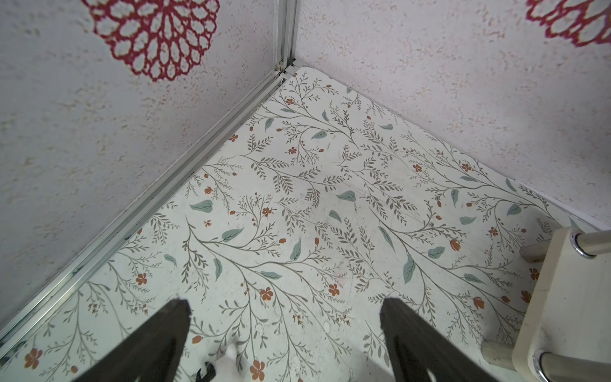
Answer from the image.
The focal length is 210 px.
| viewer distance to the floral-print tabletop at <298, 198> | 333 mm |
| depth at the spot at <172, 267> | 280 mm |
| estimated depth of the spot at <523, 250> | 318 mm |
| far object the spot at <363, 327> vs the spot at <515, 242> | the spot at <515, 242> |
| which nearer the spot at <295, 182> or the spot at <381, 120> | the spot at <295, 182> |
